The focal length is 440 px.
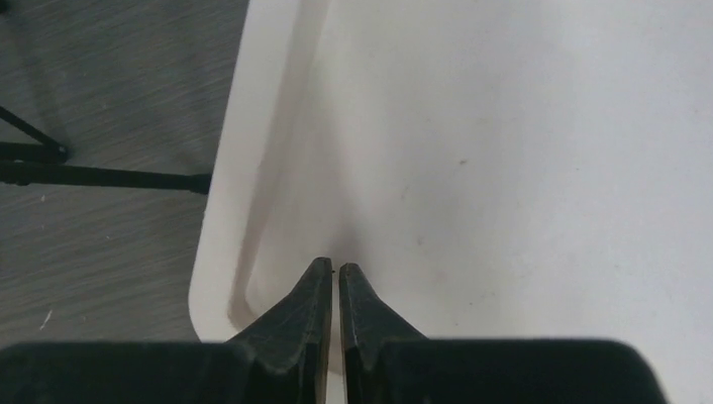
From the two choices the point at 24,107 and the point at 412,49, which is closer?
the point at 412,49

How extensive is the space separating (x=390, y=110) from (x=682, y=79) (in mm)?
102

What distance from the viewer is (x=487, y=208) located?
16.1cm

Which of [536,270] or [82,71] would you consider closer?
[536,270]

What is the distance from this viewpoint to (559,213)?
6.28 inches

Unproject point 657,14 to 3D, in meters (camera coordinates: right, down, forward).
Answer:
(0.105, -0.065, 0.157)

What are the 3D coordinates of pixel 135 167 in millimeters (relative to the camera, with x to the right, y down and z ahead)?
(-207, -33, 403)

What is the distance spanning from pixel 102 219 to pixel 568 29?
415mm

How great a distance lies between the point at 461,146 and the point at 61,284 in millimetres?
432

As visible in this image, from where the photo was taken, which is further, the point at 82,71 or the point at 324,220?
the point at 82,71

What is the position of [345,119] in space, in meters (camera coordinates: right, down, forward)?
(-0.004, -0.030, 0.160)

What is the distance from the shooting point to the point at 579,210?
159 millimetres

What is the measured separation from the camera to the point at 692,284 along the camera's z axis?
15.5 cm

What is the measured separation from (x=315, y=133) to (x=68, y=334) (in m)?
0.411

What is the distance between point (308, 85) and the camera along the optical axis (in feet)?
0.521

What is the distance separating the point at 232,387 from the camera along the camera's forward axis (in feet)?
0.114

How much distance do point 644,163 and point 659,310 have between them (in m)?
0.053

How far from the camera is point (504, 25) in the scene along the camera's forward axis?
0.156 meters

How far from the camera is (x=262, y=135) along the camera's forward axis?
0.155 metres

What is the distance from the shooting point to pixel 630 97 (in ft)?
0.514
